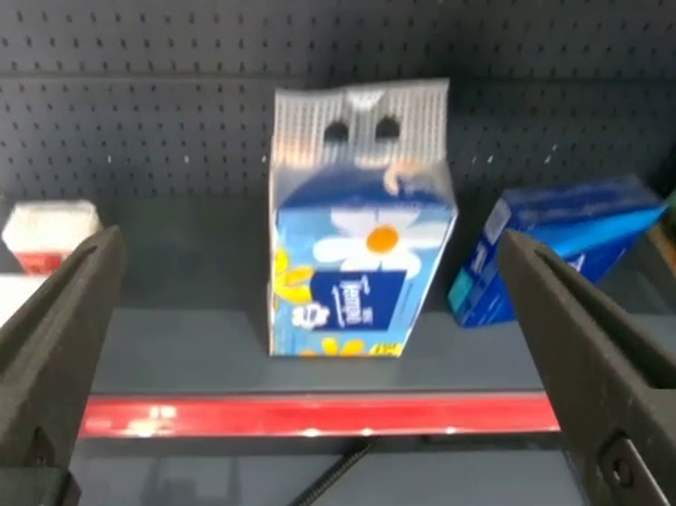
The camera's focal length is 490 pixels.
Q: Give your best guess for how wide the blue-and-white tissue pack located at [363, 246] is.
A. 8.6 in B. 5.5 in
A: B.
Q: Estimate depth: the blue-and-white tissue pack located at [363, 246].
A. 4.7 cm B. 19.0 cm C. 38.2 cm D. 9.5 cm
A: C.
